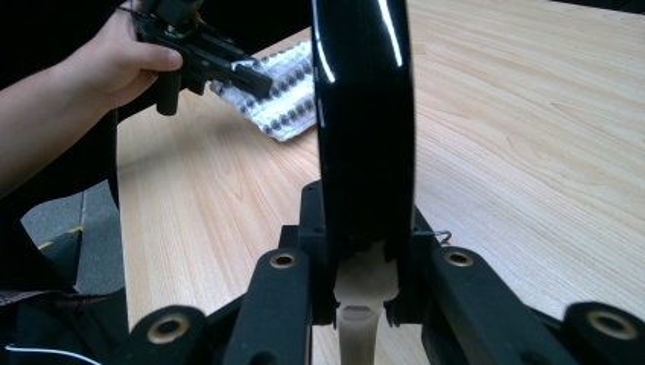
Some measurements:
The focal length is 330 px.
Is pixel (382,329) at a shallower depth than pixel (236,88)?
yes

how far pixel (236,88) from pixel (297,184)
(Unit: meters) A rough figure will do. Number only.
0.13

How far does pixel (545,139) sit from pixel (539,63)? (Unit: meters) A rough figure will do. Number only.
0.13

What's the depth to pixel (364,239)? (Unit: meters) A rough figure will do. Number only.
0.06

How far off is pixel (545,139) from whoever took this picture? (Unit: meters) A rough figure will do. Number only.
0.28

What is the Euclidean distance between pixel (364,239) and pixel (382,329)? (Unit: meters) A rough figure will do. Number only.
0.17

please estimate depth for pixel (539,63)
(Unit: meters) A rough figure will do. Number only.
0.35

